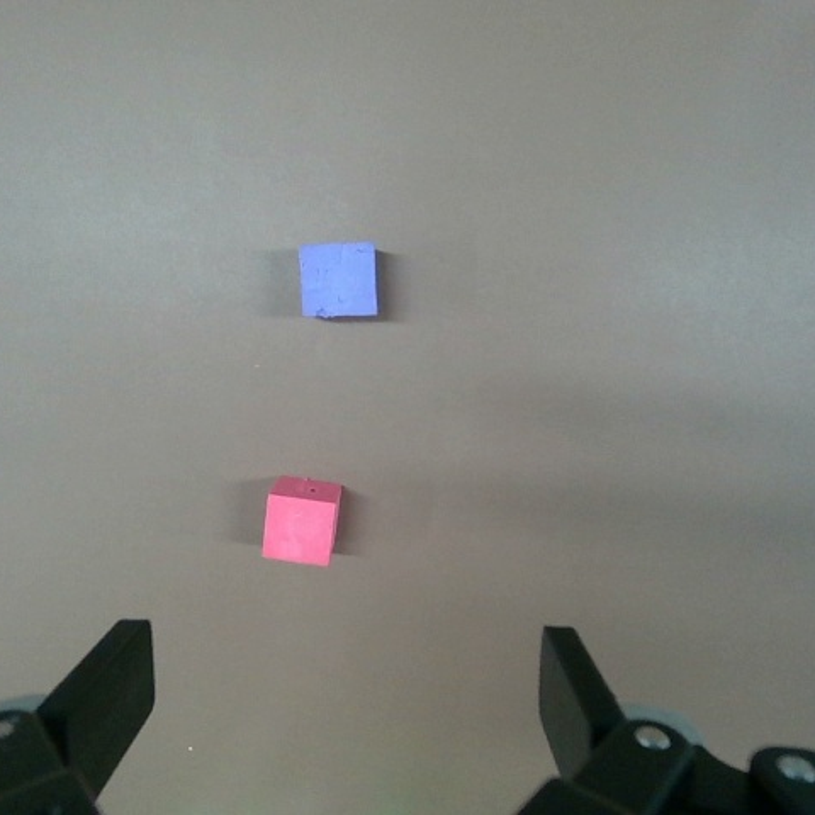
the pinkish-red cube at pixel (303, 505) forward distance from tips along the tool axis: 0.407m.
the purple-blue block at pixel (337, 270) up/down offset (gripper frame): 0.147m up.
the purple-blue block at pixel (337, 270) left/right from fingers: 0.033m left.
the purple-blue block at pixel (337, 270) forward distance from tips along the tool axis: 0.391m.
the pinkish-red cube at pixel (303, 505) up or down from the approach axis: Down.
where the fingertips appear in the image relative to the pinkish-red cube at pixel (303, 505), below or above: Below.
